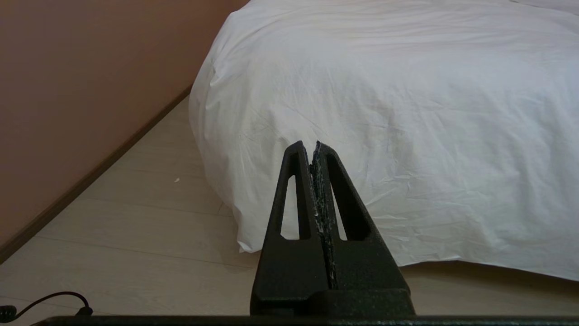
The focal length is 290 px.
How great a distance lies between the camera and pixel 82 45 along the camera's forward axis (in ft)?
3.485

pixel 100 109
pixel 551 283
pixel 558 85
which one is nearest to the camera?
pixel 558 85

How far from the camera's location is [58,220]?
0.993 m

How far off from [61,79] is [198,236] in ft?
2.344

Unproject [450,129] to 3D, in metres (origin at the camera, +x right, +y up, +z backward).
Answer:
(0.314, 0.066, -0.570)

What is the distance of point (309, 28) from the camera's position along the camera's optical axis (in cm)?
69.9

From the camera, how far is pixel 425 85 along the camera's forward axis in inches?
22.78

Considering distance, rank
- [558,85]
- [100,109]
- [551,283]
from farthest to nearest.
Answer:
[100,109] → [551,283] → [558,85]

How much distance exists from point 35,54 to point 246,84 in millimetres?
761

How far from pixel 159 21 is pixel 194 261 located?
1.276m

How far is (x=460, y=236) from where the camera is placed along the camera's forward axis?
24.37 inches

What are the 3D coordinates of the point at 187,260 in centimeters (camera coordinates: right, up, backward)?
(-30.8, -29.1, -87.6)

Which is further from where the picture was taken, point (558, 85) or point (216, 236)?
point (216, 236)

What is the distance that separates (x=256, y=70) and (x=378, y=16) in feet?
1.751

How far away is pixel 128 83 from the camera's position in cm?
133.2

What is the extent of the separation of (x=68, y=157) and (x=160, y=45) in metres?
0.788

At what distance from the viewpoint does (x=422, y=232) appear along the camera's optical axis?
615 mm

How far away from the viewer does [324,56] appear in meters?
0.615

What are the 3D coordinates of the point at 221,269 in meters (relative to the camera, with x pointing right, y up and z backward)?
(-0.201, -0.310, -0.854)

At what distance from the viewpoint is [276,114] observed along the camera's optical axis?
597mm

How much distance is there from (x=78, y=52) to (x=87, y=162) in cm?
40.6

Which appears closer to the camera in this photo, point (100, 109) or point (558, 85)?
point (558, 85)

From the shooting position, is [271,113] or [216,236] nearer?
[271,113]
